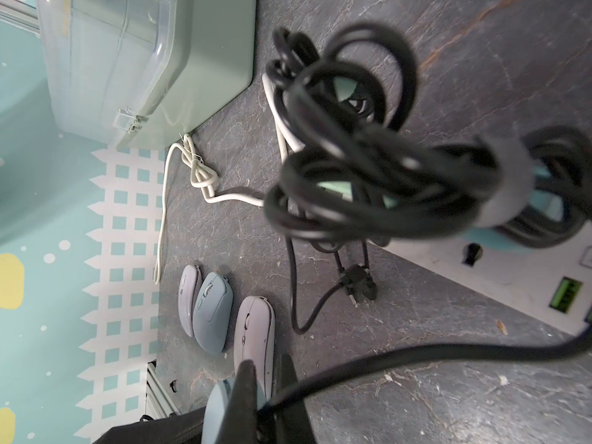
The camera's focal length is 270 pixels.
Input: Quick one: in the hand's frame, is the power strip at (545, 282) up or down from the tool line, and how far?
Output: 0.022 m up.
Input: What is the projected distance from the fingertips to the power strip at (545, 282) along the approach direction?
Output: 0.026 m more.
Input: Would the gripper still be short of the blue wireless mouse at (214, 302) after advancing 0.4 m in the direction it points? (Y/N)
Output: N
Input: How far is the blue wireless mouse at (214, 302) displaced sideways from the gripper fingers?
Output: My estimate is 0.065 m left.
Input: Tell me whether the power strip at (545, 282) is left or right of the end effector.
Output: Right, as far as I can tell.
